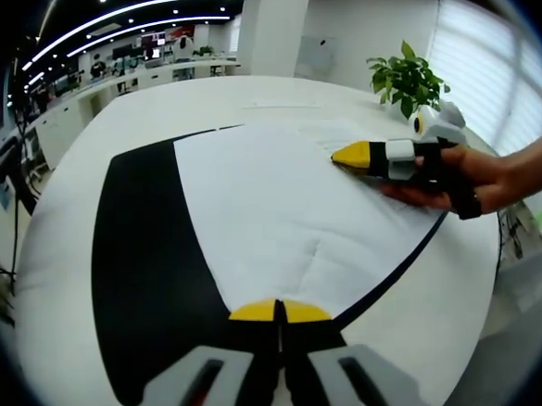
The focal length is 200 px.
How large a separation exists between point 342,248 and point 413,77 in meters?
0.889

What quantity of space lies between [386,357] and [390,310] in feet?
0.134

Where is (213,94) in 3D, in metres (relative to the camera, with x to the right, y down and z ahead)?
(-0.175, -0.329, 0.507)

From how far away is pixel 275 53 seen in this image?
86.39 inches

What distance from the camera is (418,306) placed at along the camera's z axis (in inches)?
4.65

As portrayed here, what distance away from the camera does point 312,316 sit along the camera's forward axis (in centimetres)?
8.5

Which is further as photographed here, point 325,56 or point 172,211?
point 325,56

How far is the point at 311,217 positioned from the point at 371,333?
4.49 inches

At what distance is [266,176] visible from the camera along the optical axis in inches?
8.54

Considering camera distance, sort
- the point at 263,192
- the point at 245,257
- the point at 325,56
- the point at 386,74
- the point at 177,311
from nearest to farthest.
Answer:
the point at 177,311, the point at 245,257, the point at 263,192, the point at 386,74, the point at 325,56

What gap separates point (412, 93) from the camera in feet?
1.822

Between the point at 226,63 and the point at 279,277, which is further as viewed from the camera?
the point at 226,63

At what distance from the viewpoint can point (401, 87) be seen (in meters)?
0.576

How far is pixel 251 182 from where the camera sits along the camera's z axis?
20.8cm

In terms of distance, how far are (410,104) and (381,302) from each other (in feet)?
2.635

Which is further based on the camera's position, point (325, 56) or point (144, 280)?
point (325, 56)

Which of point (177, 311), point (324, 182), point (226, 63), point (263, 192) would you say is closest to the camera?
point (177, 311)

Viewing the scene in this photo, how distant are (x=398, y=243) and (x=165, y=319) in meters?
0.210

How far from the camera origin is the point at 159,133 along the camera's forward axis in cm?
29.1

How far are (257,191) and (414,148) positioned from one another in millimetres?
175

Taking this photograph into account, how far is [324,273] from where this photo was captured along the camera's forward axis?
0.447 feet

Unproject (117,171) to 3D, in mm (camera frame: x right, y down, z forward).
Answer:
(-215, -47, 208)

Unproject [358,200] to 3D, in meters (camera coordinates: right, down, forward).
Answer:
(0.095, -0.003, 0.199)
